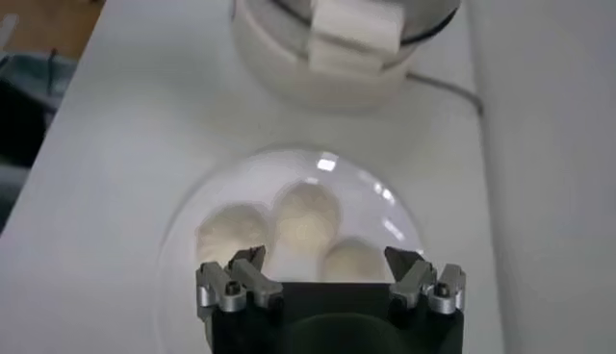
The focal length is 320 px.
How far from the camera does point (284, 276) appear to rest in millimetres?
361

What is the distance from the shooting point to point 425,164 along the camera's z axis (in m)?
0.44

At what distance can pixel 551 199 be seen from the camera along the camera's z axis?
408 millimetres

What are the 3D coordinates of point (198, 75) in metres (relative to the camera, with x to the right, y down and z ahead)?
(-0.148, -0.135, 0.413)

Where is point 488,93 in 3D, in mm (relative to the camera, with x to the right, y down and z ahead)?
(280, -134, 495)

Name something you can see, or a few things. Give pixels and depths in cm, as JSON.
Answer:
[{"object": "plate", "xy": [385, 208], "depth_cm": 40.7}]

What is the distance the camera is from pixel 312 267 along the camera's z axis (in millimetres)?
369

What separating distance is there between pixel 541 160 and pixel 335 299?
41.9 centimetres

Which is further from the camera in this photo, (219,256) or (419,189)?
(419,189)

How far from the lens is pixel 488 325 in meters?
0.39

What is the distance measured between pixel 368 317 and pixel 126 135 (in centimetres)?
35.9

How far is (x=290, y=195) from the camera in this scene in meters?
0.39

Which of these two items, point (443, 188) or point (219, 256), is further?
point (443, 188)

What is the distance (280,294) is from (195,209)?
0.24 meters

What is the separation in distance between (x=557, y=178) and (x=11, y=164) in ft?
3.79

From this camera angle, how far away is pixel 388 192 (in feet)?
1.35

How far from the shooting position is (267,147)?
1.286 ft
